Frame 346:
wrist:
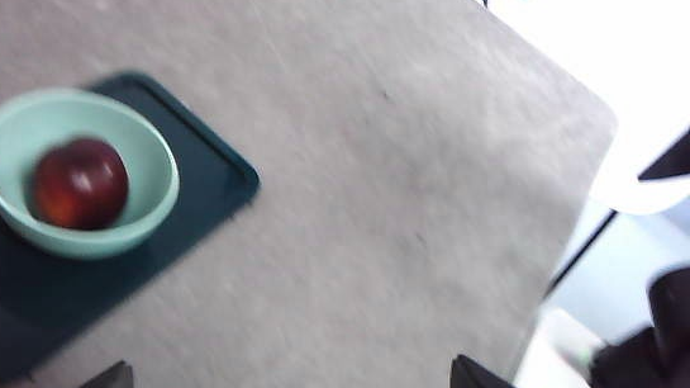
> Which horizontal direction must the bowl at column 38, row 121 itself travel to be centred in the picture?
right
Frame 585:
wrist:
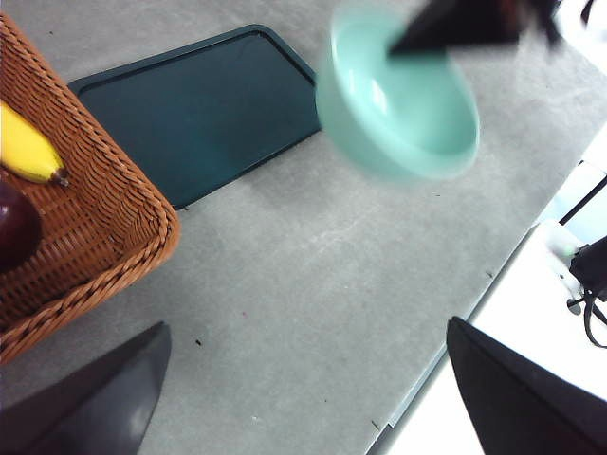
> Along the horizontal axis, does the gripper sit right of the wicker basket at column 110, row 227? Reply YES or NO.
YES.
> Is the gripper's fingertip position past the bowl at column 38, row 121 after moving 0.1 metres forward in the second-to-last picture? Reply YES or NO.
NO.
